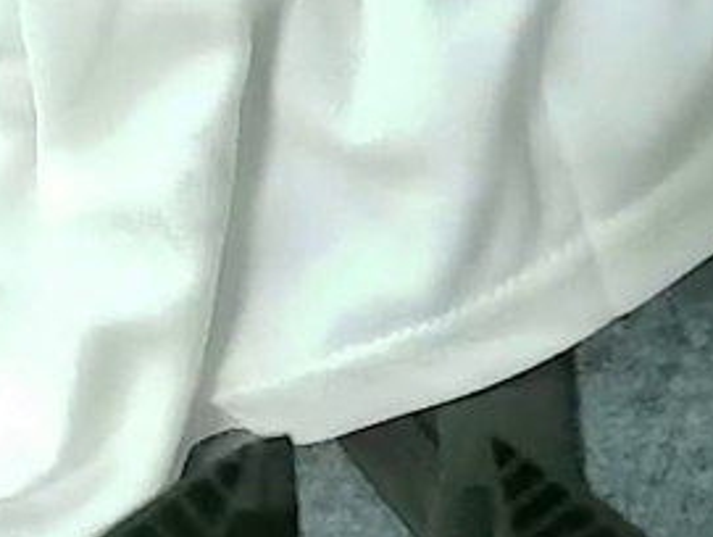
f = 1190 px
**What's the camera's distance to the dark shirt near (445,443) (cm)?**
Close to 23.2 centimetres.

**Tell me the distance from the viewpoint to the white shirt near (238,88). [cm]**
About 19.9 centimetres.

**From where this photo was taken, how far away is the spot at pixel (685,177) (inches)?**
Estimated at 8.7 inches.

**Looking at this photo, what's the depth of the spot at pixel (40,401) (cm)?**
Roughly 22.5 centimetres from the viewpoint.

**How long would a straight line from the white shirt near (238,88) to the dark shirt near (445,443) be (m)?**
Roughly 0.082 metres.

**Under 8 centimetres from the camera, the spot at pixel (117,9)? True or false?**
False

